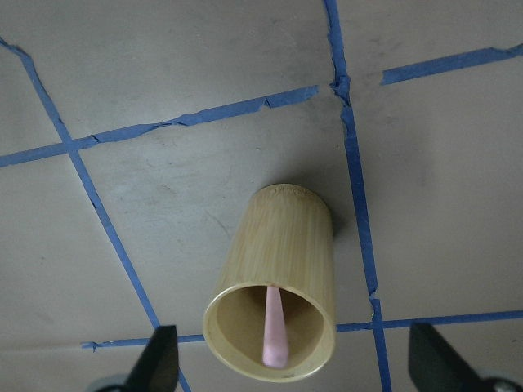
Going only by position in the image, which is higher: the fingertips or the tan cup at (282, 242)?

The tan cup at (282, 242)

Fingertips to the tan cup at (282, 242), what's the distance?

About 0.086 metres

